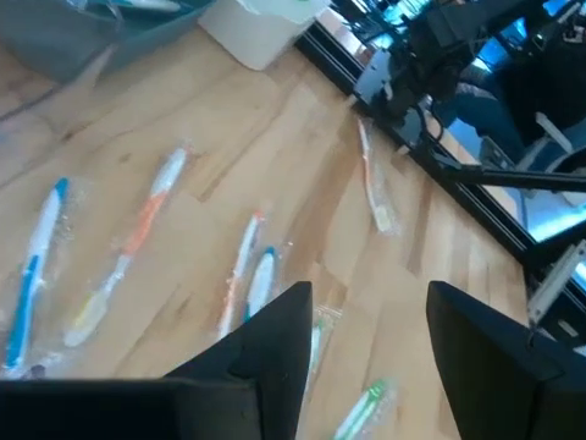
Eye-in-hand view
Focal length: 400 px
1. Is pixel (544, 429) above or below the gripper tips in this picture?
In the picture, pixel (544, 429) is below the gripper tips.
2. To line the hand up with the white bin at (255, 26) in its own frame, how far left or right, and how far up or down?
It's 0.101 m to the left and 0.110 m up in the gripper's frame.
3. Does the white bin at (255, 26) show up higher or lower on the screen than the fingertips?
The white bin at (255, 26) is higher in the picture.
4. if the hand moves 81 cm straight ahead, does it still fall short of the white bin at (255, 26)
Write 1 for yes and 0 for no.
0
